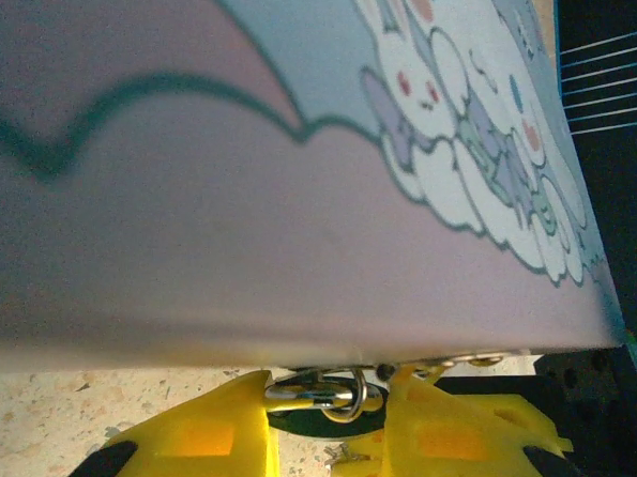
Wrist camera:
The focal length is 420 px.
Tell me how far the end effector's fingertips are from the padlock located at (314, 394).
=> 1.6 cm.
